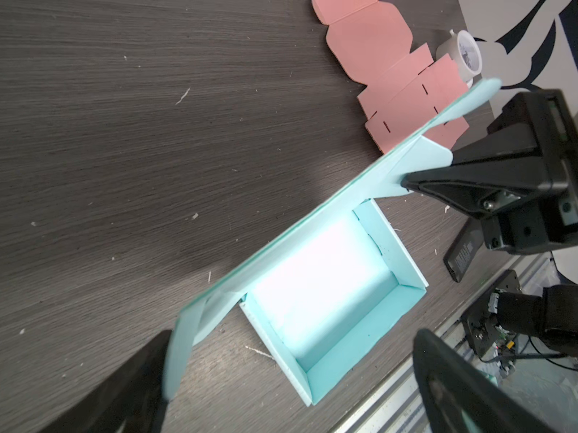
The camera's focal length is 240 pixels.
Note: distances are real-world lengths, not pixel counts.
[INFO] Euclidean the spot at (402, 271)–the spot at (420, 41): 42.7 centimetres
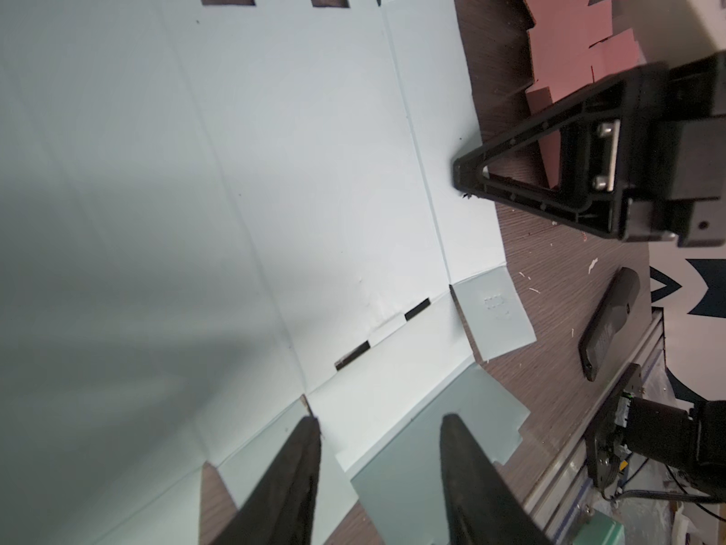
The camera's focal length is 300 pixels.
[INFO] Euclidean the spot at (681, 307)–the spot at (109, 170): 81.5 centimetres
